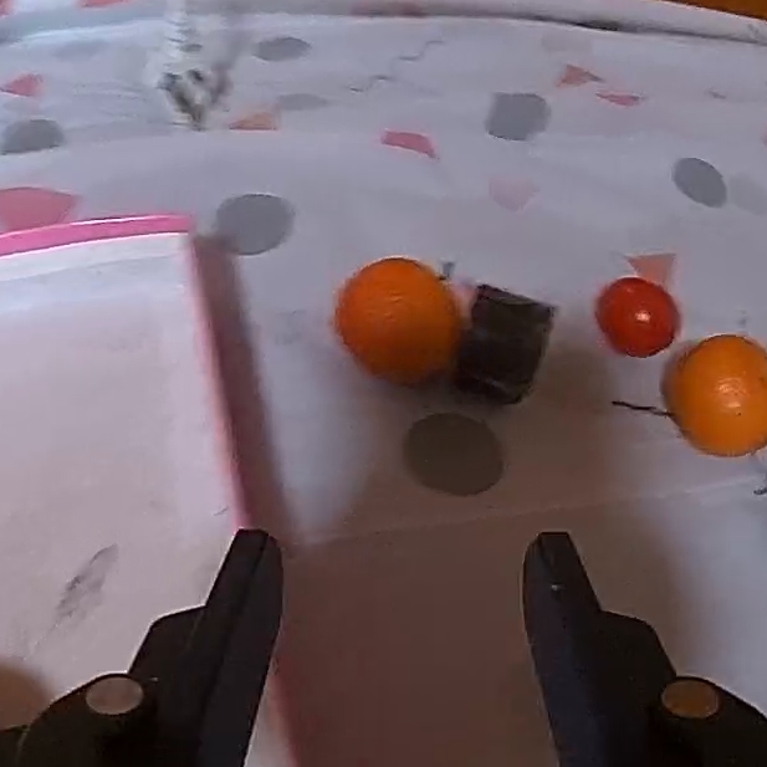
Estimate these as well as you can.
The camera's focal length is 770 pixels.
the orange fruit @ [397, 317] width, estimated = 3 centimeters
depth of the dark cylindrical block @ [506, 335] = 22 centimeters
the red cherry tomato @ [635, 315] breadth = 3 centimeters
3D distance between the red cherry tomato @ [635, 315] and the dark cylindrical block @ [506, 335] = 6 centimeters
